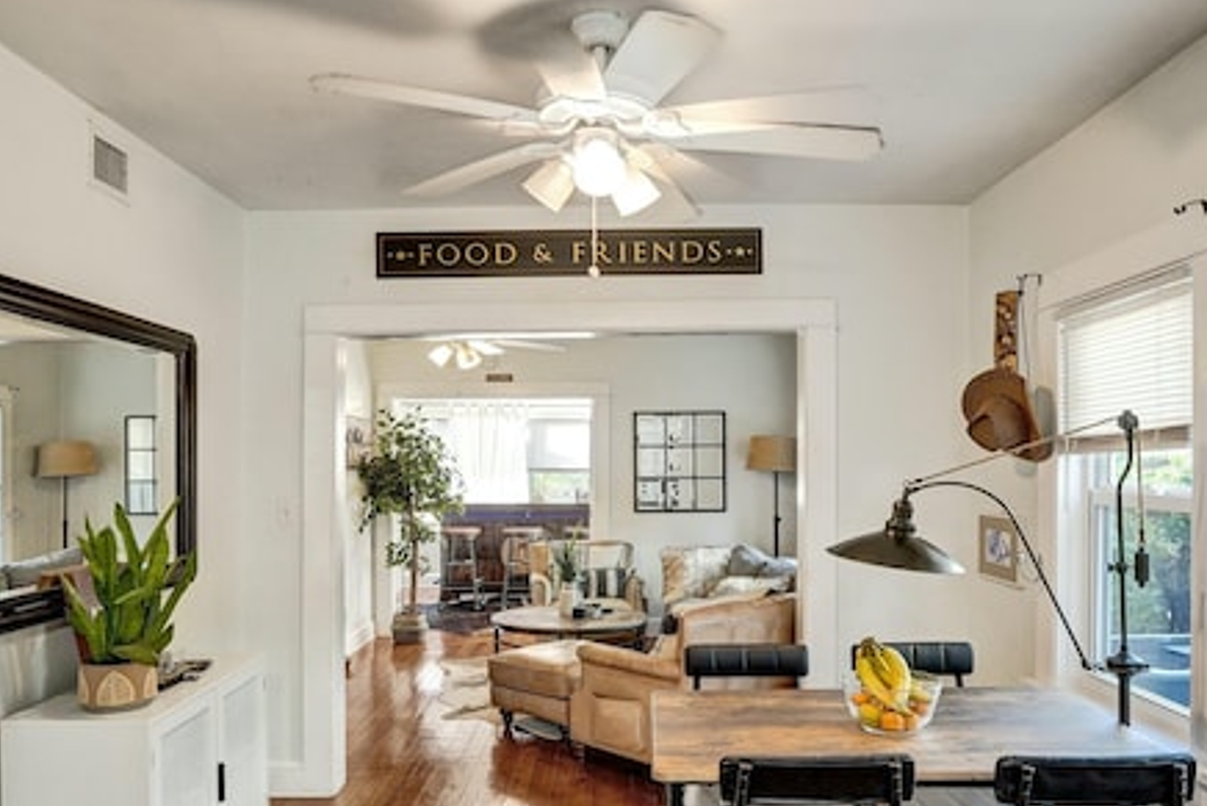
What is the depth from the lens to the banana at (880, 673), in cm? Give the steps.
Edge pixels: (855, 648), (909, 694)
Physical span across the line of sight ≈ 18.7 cm
Apparent span = √((909 − 855)² + (694 − 648)²) = 71 px
Focal length ≈ 900 px
Distance = focal length × physical span ÷ apparent span = 900 × 18.7 ÷ 71 = 237.0 cm
